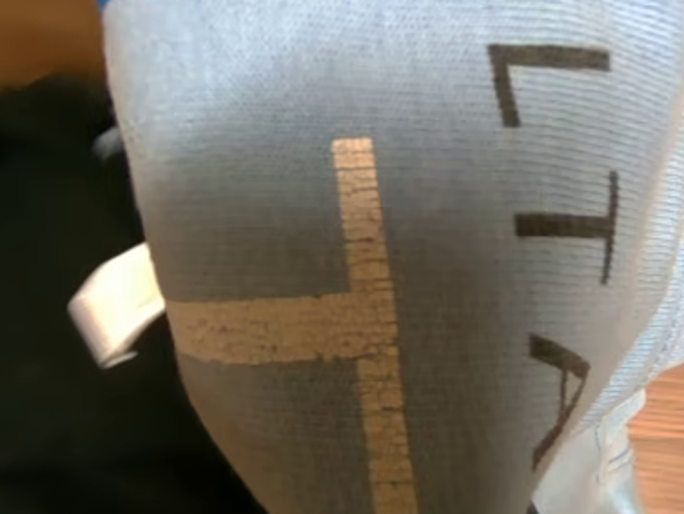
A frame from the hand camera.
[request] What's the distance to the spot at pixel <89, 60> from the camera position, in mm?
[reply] 356 millimetres
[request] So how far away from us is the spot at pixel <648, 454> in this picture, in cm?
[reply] 27.4 centimetres
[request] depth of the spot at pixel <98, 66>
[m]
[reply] 0.358 metres
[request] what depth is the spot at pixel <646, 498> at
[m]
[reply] 0.269 metres
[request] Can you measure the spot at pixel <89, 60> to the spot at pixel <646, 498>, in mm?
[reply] 378 millimetres
